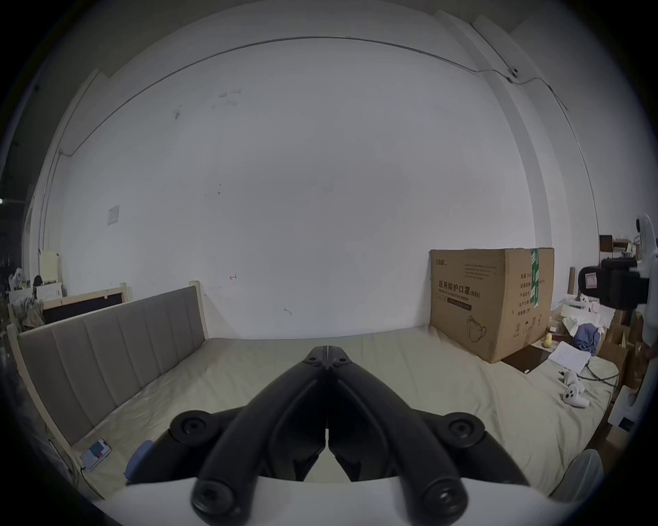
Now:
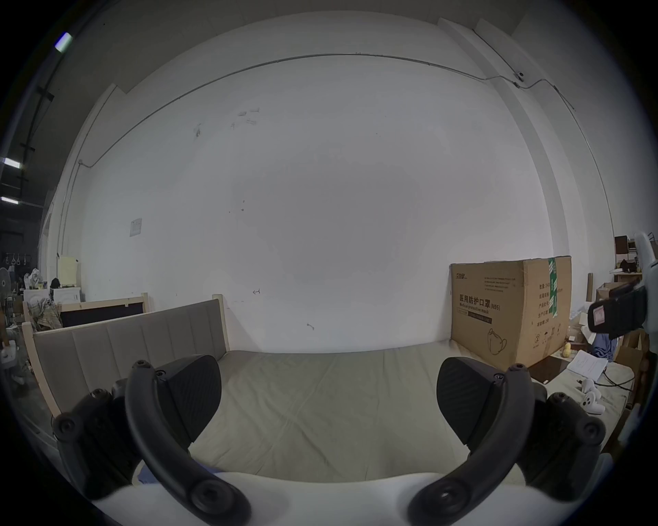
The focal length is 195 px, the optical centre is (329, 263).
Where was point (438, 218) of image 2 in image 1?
[418, 203]
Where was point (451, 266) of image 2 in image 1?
[431, 252]
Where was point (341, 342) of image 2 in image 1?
[319, 327]
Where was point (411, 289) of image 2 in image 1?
[389, 274]
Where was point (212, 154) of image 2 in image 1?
[190, 137]
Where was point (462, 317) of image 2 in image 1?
[441, 303]
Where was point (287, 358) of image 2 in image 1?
[265, 344]
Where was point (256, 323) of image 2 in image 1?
[233, 309]
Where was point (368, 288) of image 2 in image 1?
[346, 273]
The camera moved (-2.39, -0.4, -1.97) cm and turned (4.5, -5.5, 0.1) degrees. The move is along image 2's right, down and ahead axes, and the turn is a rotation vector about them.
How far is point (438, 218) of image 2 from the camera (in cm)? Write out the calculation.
Match in image 1: (418, 203)
Lens distortion: too large to triangulate
Depth by eye ≈ 113.4 cm
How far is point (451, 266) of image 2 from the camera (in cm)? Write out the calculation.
Match in image 1: (431, 252)
Lens distortion: too large to triangulate
Depth by eye ≈ 111.6 cm
